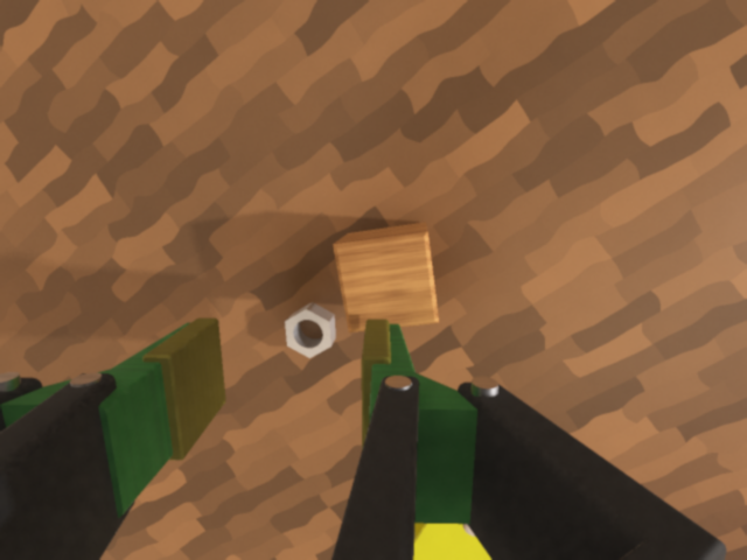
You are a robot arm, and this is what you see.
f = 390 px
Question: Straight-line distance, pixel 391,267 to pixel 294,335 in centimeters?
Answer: 5.1cm

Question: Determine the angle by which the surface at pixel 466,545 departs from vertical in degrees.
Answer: 90 deg

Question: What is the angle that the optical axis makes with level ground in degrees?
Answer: 75 deg

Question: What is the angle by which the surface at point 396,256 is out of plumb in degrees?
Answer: 90 deg

